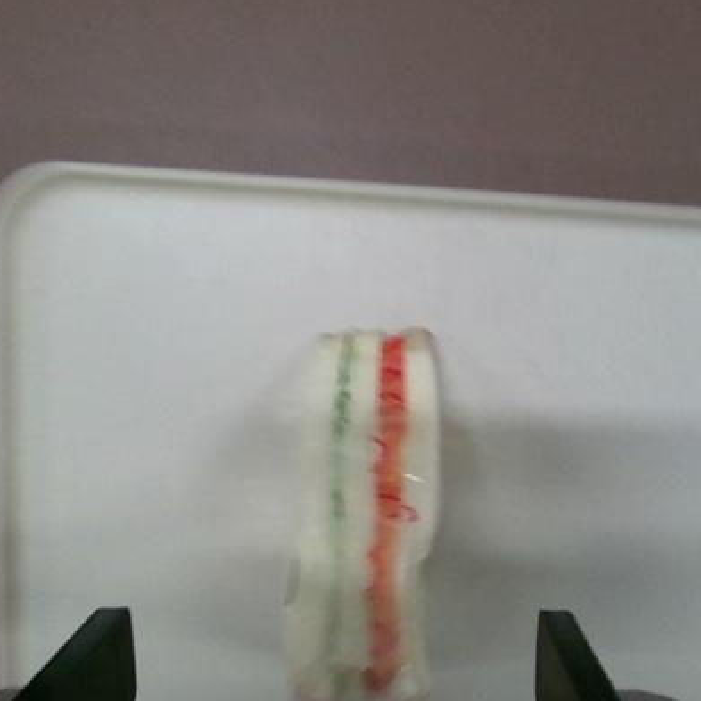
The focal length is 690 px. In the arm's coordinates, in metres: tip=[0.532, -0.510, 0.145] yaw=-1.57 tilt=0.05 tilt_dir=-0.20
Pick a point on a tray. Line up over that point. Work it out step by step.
Tray: at (673, 318)
Spot straight below the gripper: (356, 497)
Offset right in the image ≈ 0.137 m
Offset up in the image ≈ 0.069 m
Image right, in the arm's axes = (cos(yaw), sin(yaw)) = (cos(-1.57), sin(-1.57)) = (0.001, -1.000)
Image up, in the arm's axes = (-sin(yaw), cos(yaw)) = (1.000, 0.001)
Move = offset right × image right + offset up × image up = 0.137 × (0.001, -1.000) + 0.069 × (1.000, 0.001) = (0.069, -0.137) m
Goal = tip + move = (0.532, -0.510) + (0.069, -0.137) = (0.601, -0.647) m
Distance to move = √(0.069² + (-0.137)²) = 0.153 m
Lined up before the move (within 0.02 m)? 0.153 ≥ 0.02, so no
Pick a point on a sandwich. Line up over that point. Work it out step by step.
Sandwich: at (361, 532)
Spot straight below the gripper: (356, 497)
Offset right in the image ≈ 0.002 m
Offset up in the image ≈ -0.013 m
Image right, in the arm's axes = (cos(yaw), sin(yaw)) = (cos(-1.57), sin(-1.57)) = (0.001, -1.000)
Image up, in the arm's axes = (-sin(yaw), cos(yaw)) = (1.000, 0.001)
Move = offset right × image right + offset up × image up = 0.002 × (0.001, -1.000) + (-0.013) × (1.000, 0.001) = (-0.013, -0.002) m
Goal = tip + move = (0.532, -0.510) + (-0.013, -0.002) = (0.519, -0.512) m
Distance to move = √((-0.013)² + (-0.002)²) = 0.013 m
Lined up before the move (within 0.02 m)? 0.013 < 0.02, so yes
